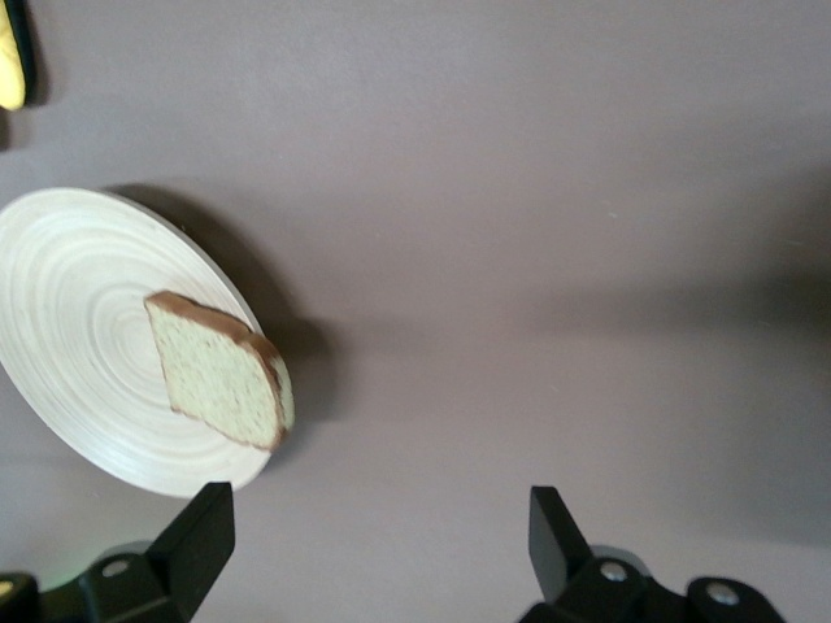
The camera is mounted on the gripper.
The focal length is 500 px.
The Euclidean distance from the gripper fingertips to the plate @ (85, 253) is 378 millimetres.
The Euclidean distance from the gripper fingertips to the bread @ (226, 375) is 263 millimetres.
